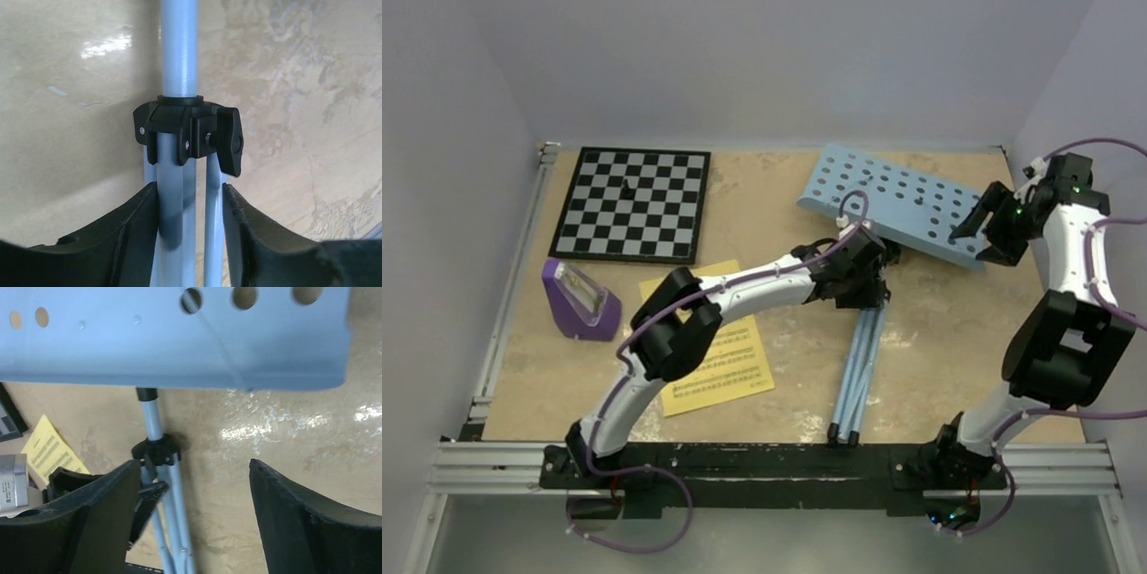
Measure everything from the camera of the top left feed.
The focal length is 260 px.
Query: Work out how far left or right the leg tubes at pixel <176, 179> is from the claw. Reply in plain English.
Result: Roughly 0.006 m left for the leg tubes at pixel <176, 179>.
Query: how far is the hand from the black collar clamp at pixel <189, 133> at the finger tips
Reply in plain English.
Result: Close to 0.040 m.
